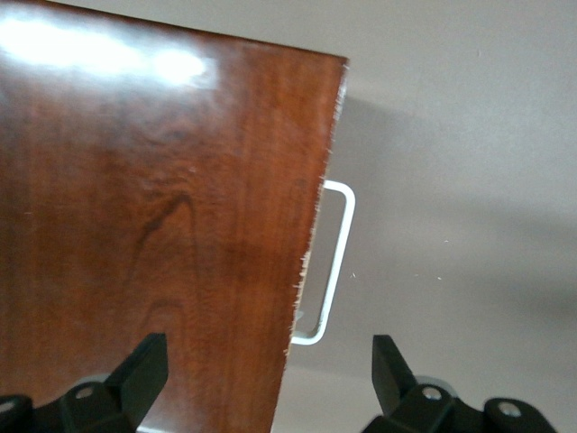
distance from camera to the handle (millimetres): 353
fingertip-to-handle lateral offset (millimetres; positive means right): 24
